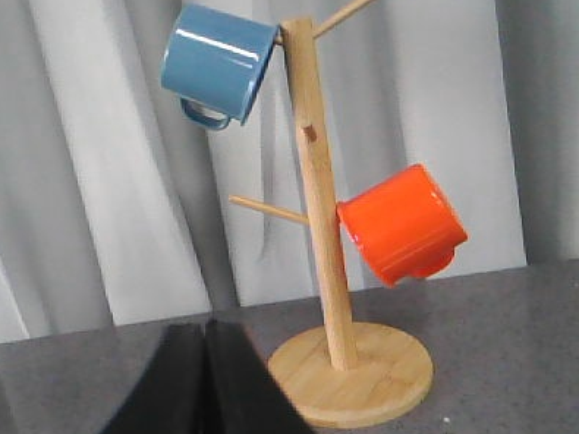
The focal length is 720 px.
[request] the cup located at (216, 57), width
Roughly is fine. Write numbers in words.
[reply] sixty-eight millimetres
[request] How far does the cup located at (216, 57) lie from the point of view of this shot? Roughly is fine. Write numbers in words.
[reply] four hundred eighty millimetres
